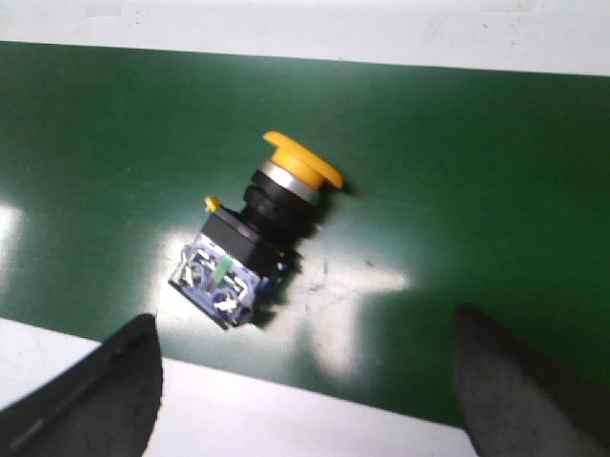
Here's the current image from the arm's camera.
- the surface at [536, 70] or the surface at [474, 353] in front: surface at [474, 353]
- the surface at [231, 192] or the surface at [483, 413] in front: surface at [483, 413]
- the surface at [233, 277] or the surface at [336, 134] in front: surface at [233, 277]
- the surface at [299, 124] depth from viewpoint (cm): 23
